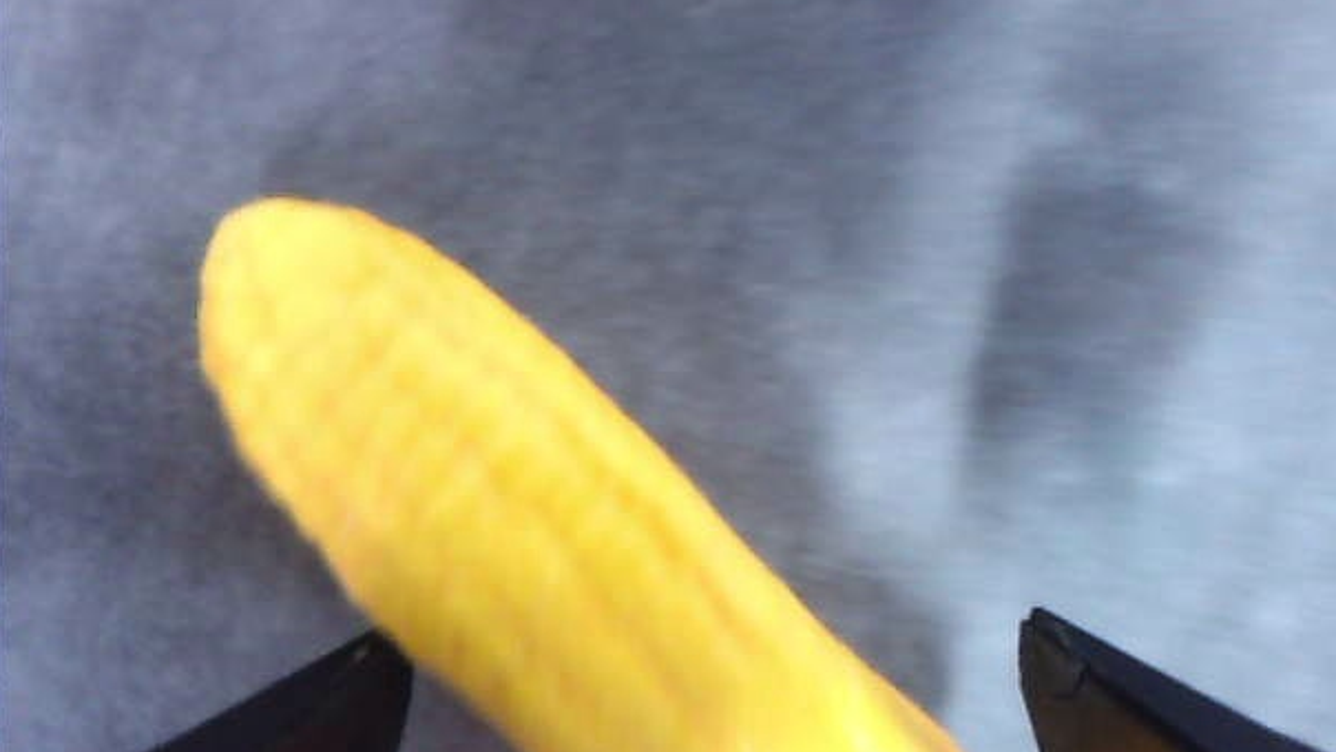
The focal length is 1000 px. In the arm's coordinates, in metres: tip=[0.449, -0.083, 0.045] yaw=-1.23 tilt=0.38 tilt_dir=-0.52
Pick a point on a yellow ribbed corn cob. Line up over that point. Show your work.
Yellow ribbed corn cob: pixel (483, 498)
Spot straight below the gripper: (717, 646)
Offset right in the image ≈ -0.030 m
Offset up in the image ≈ 0.023 m
Image right, in the arm's axes = (cos(yaw), sin(yaw)) = (cos(-1.23), sin(-1.23)) = (0.334, -0.942)
Image up, in the arm's axes = (-sin(yaw), cos(yaw)) = (0.942, 0.334)
Move = offset right · image right + offset up · image up = -0.030 · (0.334, -0.942) + 0.023 · (0.942, 0.334) = (0.012, 0.036) m
New position = tip + move = (0.449, -0.083) + (0.012, 0.036) = (0.461, -0.047) m
Distance to move = √(0.012² + 0.036²) = 0.038 m
Lined up before moving (within 0.02 m)? 0.038 ≥ 0.02, so no
